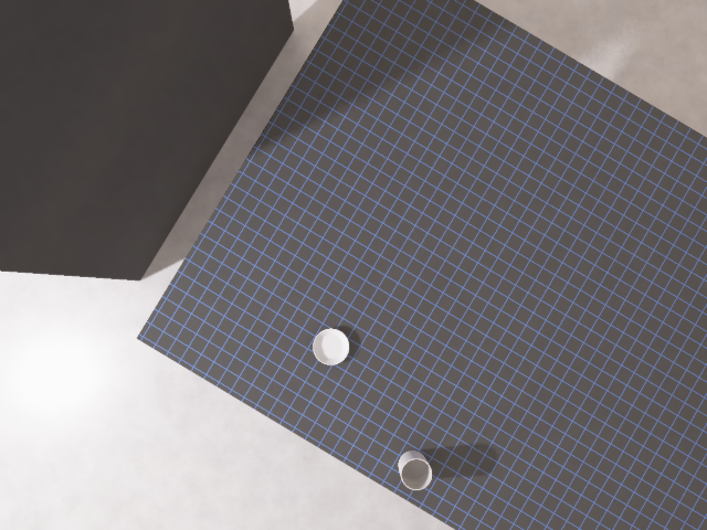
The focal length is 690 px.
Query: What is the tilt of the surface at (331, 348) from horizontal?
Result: 0°.
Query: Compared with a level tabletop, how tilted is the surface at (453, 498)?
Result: 0°.
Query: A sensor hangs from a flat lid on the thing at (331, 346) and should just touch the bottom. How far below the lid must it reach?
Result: 0.8 cm.
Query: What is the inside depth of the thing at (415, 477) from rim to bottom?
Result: 5.4 cm.
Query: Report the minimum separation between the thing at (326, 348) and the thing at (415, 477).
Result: 18.1 cm.
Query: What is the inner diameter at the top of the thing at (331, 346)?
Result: 5.7 cm.
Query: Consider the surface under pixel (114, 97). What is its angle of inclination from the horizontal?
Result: 90°.
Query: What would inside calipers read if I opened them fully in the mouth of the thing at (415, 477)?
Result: 4.6 cm.
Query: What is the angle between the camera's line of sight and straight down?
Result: 3°.
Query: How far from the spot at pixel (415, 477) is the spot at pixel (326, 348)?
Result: 25.5 cm.
